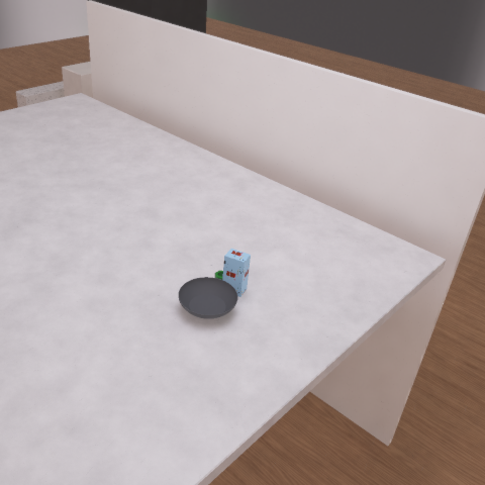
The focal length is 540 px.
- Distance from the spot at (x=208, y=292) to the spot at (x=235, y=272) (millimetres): 72
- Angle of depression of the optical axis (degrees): 33
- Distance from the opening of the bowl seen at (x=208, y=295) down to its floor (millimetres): 27
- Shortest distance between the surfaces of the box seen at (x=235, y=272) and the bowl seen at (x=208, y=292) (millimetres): 6
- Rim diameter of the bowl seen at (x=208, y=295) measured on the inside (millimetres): 113
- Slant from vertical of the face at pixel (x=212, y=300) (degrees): 89
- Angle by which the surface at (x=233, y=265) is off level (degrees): 89
